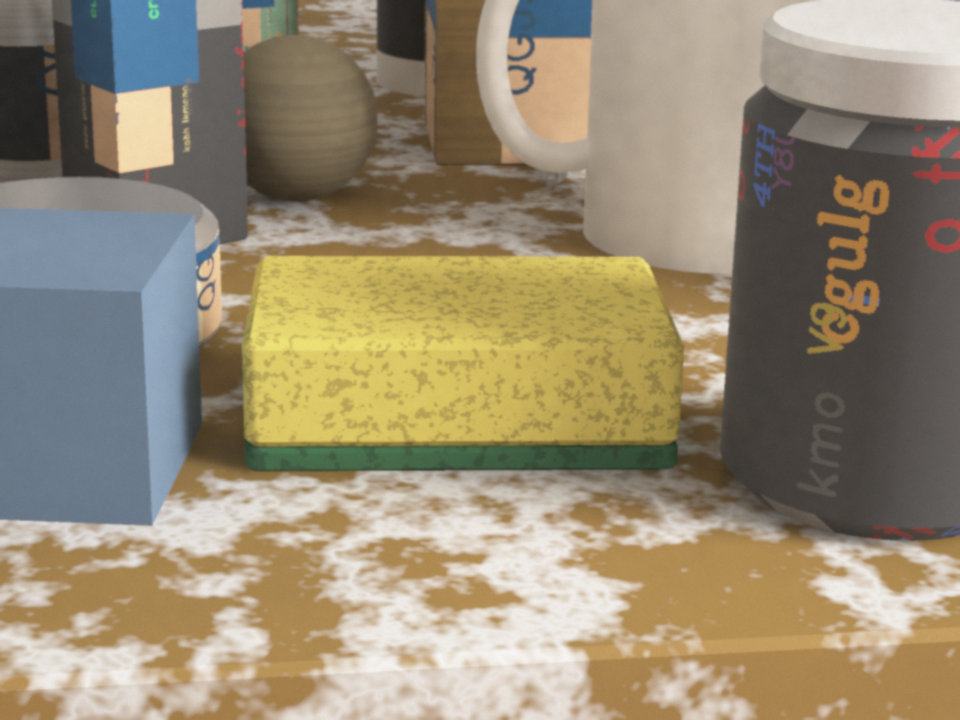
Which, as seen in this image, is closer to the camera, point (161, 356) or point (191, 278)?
point (161, 356)

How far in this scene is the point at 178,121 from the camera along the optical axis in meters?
0.581

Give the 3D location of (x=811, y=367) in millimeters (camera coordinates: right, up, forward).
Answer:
(71, -2, 400)

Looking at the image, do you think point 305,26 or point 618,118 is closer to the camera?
point 618,118

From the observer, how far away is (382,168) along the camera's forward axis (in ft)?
2.288

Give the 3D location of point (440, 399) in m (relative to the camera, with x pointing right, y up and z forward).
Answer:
(-0.009, -0.009, 0.435)

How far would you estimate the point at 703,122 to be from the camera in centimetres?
57.1

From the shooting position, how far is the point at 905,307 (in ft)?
1.270

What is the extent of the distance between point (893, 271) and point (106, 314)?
164mm

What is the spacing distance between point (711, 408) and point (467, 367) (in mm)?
80

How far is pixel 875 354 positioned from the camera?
1.287 ft

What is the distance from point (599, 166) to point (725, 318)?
80 millimetres

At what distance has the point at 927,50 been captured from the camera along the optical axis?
1.231ft

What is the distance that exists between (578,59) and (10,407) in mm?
341

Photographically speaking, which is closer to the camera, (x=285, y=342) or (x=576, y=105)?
(x=285, y=342)

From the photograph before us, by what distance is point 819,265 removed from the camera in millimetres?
392

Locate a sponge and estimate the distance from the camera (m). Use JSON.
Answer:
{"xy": [459, 365], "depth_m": 0.432}

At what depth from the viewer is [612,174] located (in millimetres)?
595
